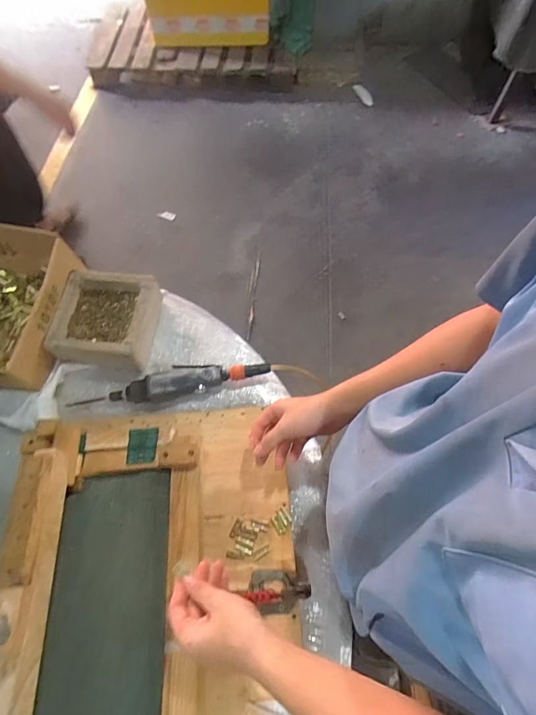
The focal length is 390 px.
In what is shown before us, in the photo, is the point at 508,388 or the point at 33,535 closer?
the point at 508,388

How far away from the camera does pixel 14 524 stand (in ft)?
1.65

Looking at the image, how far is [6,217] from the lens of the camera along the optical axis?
1.79 m

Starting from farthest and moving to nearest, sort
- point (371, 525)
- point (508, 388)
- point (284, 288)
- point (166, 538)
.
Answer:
point (284, 288)
point (166, 538)
point (371, 525)
point (508, 388)

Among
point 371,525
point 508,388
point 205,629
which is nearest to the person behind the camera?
point 508,388

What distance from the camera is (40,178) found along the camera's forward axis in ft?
5.60

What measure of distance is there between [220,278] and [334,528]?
5.330 feet

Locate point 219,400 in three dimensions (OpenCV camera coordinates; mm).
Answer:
(-89, 79, 716)

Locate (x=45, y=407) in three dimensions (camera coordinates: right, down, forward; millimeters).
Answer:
(-381, 85, 670)

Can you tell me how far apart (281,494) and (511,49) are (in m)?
2.47

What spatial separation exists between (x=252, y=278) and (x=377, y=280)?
58.1 cm

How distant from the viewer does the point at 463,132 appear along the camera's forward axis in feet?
7.12

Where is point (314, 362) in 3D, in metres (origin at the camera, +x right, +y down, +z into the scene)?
(0.191, 0.020, 1.606)

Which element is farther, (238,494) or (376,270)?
(376,270)

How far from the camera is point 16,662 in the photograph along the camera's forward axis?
1.501 ft

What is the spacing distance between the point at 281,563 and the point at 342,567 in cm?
18.5

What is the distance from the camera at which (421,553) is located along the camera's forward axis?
0.27 meters

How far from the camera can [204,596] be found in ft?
1.47

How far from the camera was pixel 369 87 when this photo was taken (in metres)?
2.23

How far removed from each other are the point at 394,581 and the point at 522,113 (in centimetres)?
266.4

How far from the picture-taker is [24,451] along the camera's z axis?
2.040 feet

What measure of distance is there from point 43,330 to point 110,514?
0.34m

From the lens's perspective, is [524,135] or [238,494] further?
[524,135]
